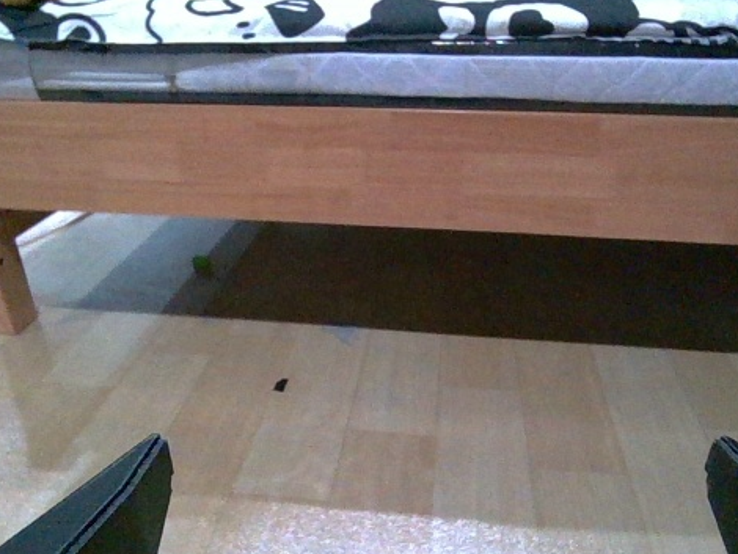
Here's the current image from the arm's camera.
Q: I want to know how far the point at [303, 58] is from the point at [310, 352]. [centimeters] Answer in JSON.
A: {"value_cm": 46.5}
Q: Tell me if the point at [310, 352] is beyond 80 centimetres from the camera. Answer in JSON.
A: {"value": true}
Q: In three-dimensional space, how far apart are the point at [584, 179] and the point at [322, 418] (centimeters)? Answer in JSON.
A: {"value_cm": 50.2}
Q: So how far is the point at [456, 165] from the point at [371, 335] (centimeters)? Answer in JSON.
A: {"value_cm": 36.6}
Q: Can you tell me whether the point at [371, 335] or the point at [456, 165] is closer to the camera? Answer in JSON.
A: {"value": "point at [456, 165]"}
